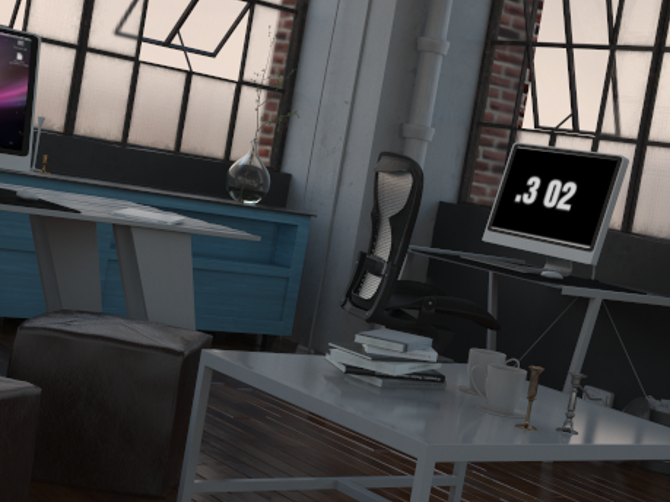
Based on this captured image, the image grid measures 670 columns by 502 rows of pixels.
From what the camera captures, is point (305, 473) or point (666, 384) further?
point (666, 384)

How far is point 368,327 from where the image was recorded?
6892 mm

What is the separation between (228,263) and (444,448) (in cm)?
384

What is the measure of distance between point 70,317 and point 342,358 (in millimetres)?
882

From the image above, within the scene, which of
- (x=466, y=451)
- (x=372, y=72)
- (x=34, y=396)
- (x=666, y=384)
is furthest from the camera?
(x=372, y=72)

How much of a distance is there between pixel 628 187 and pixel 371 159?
138cm

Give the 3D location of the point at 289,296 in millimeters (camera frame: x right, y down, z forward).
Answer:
(-228, 236, 6707)

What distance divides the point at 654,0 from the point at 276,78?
224 centimetres

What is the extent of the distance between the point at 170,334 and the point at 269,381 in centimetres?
63

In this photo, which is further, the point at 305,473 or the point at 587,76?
the point at 587,76

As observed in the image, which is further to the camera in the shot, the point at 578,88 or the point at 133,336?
the point at 578,88

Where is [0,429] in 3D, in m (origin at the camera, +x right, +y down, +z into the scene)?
(-0.71, 0.38, 2.84)

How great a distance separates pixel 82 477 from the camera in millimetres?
3612

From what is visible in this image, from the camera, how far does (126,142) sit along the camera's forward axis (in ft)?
22.6

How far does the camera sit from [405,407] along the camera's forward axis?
3084 millimetres

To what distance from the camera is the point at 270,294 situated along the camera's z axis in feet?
21.8

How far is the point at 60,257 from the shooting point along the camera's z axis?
16.8 feet

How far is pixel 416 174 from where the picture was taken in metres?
4.97

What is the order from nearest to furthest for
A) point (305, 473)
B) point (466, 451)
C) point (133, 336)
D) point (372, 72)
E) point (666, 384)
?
1. point (466, 451)
2. point (133, 336)
3. point (305, 473)
4. point (666, 384)
5. point (372, 72)

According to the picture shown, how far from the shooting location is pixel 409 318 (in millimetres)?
5187

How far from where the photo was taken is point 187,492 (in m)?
3.50

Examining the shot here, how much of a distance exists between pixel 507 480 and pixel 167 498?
137 centimetres

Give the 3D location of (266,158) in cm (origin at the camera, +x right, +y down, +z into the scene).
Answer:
(-38, -52, 738)
